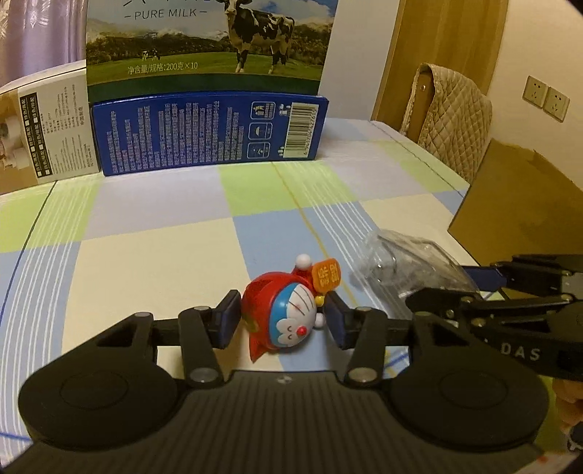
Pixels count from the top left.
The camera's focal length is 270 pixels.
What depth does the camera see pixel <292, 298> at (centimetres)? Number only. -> 13.5
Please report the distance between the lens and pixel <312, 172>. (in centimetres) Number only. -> 34.3
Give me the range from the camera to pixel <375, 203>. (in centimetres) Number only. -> 31.2
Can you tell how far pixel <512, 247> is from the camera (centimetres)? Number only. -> 21.0
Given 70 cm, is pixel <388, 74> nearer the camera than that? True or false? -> True
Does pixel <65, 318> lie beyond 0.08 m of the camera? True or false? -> True
